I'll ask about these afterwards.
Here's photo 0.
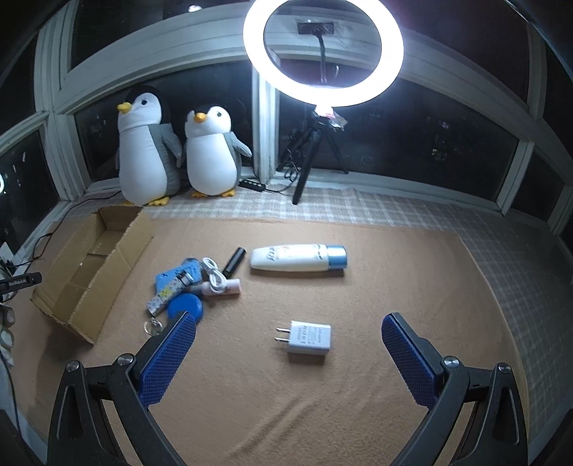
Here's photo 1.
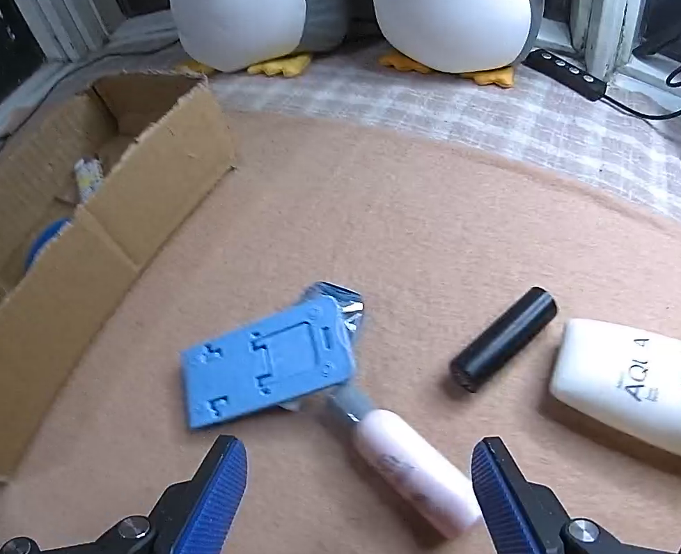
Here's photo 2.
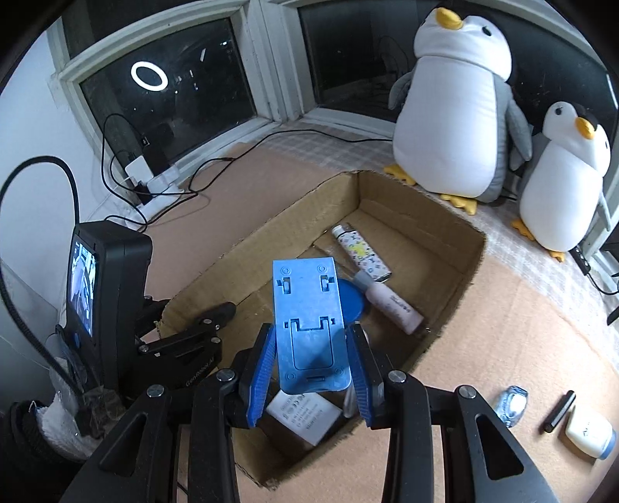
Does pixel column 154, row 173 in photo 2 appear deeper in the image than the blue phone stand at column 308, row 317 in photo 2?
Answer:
yes
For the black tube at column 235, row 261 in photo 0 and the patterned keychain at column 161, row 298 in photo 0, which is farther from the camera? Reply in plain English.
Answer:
The black tube.
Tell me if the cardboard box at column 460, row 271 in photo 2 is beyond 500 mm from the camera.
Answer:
no
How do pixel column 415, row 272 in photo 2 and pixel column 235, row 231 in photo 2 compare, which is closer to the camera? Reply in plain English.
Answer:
I'd say pixel column 415, row 272 in photo 2.
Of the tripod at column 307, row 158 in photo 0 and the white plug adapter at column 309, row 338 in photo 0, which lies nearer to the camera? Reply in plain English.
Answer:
That would be the white plug adapter.
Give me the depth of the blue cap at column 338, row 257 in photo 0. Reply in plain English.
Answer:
320 mm, roughly.
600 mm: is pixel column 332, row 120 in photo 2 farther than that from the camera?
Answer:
no
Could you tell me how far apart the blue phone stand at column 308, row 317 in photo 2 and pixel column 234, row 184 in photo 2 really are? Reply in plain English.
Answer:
My estimate is 340 mm.
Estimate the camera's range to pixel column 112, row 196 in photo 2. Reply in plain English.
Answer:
Close to 325 mm.
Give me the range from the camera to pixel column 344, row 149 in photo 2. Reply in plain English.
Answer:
405 mm.
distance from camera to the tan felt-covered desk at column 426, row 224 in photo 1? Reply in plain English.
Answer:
Maybe 216 mm.
